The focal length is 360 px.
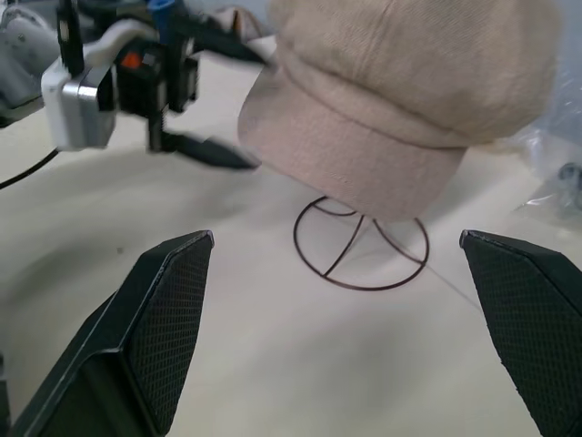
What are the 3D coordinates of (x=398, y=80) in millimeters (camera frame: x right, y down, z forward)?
(67, -81, 211)

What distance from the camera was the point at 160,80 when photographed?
25.0 cm

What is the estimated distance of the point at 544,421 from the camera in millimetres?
69

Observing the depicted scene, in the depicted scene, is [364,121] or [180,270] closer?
[180,270]

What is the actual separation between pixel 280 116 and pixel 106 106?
118mm

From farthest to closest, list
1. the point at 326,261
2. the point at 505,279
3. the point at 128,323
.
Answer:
the point at 326,261
the point at 505,279
the point at 128,323

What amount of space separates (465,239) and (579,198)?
44.1 centimetres

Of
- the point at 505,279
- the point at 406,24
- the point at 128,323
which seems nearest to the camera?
the point at 128,323

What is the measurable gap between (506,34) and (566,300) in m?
0.197

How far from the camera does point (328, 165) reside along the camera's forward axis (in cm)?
24.8

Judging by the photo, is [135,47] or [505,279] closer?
[505,279]

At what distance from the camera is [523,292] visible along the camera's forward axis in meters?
0.075

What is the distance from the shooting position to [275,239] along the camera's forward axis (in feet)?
1.353

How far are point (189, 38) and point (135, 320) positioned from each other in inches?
9.95

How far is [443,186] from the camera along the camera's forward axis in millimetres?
257

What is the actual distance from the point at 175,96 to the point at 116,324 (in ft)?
0.797

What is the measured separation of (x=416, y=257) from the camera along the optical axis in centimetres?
39.9

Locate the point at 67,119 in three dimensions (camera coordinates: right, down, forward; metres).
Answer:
(-0.144, -0.064, 0.234)

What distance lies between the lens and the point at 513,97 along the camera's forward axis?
21.3 centimetres

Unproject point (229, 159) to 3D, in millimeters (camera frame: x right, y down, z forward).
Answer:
(-47, -48, 301)

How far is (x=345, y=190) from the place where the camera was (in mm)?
247

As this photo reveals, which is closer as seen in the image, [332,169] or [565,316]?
[565,316]

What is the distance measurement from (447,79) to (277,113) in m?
0.113
